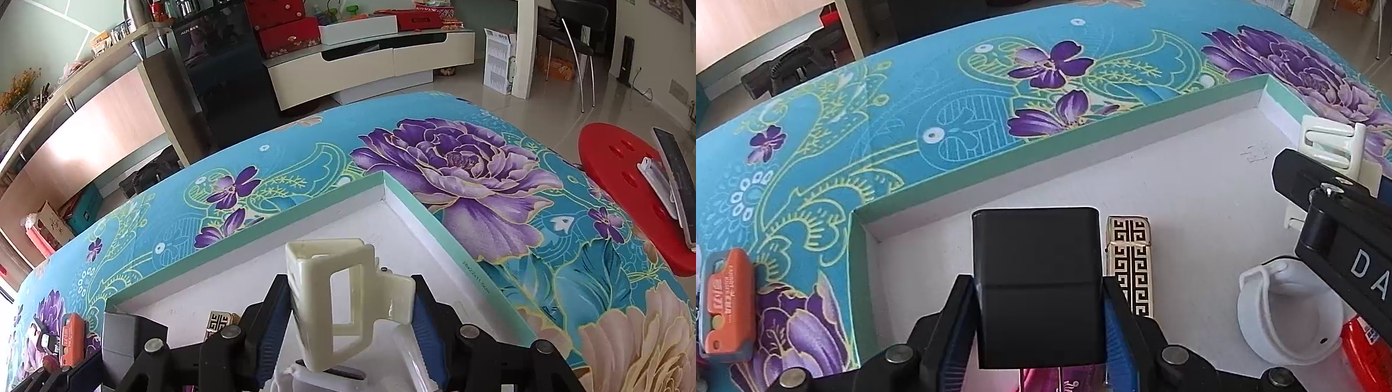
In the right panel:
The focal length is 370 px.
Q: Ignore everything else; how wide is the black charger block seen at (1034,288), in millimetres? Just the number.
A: 37
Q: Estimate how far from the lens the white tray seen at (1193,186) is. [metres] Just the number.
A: 0.198
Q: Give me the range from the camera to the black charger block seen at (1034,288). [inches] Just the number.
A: 4.1
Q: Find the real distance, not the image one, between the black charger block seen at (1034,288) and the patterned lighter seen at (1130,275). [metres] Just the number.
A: 0.066
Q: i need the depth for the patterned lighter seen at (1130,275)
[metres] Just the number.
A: 0.153
